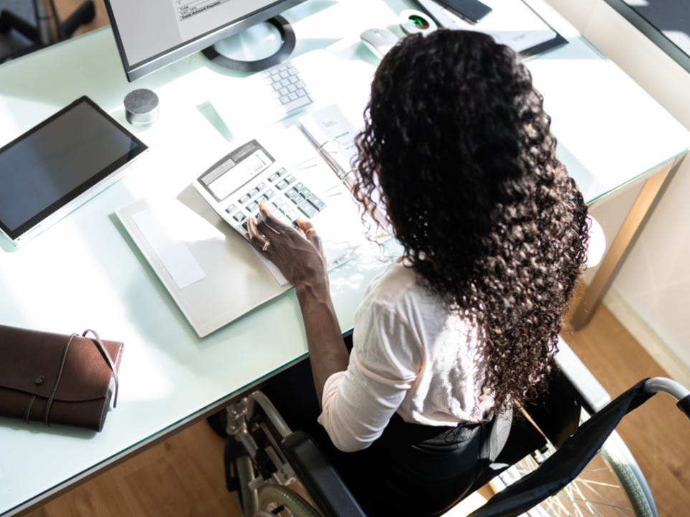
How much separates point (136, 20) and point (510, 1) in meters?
0.83

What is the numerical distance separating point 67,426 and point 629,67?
1.41 m

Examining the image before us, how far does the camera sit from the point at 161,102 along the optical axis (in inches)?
55.4

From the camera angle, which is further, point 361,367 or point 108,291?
point 108,291

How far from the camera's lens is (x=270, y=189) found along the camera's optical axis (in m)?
1.27

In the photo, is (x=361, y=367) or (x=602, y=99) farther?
(x=602, y=99)

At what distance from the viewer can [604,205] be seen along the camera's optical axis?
6.37 ft

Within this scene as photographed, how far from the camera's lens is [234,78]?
1460mm

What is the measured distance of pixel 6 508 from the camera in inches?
38.8

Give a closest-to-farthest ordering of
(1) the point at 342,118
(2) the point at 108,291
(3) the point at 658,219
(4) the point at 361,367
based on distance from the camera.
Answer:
(4) the point at 361,367
(2) the point at 108,291
(1) the point at 342,118
(3) the point at 658,219

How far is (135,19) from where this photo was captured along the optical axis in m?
1.26

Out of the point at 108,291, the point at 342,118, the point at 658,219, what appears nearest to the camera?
the point at 108,291

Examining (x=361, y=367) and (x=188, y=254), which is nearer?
(x=361, y=367)

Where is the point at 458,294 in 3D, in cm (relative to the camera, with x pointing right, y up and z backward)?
(14, -5, -92)

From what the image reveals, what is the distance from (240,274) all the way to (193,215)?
146 mm

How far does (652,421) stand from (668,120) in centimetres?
83

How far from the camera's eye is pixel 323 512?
41.5 inches

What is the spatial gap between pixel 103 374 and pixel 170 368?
0.34 ft

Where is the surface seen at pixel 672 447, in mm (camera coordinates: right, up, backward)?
(824, -477, -1862)

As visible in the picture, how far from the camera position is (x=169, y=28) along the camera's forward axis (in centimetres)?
132

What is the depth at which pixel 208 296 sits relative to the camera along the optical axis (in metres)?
1.18

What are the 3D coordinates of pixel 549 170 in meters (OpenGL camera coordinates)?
(0.25, 0.11, -0.90)

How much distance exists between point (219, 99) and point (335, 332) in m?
0.54
